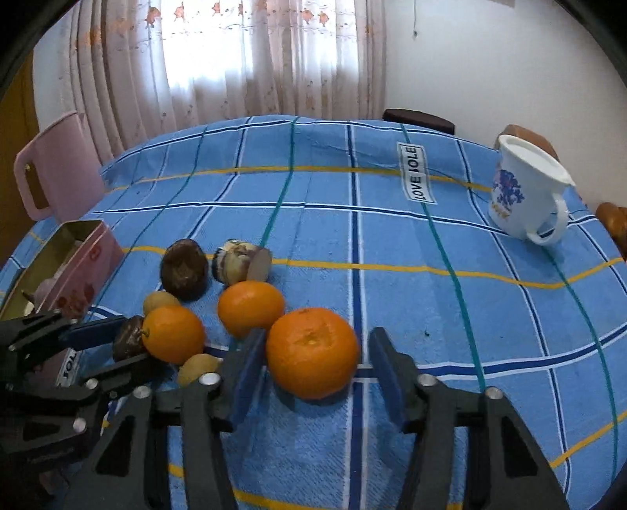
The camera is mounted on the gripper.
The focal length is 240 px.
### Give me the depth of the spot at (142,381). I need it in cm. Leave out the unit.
10.2

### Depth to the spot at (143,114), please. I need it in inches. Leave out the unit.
26.1

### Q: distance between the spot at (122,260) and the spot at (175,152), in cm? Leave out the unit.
22.6

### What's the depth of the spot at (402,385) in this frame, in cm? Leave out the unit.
7.6

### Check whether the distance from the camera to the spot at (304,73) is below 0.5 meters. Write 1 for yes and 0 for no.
0

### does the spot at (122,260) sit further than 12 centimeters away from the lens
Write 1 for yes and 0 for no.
1

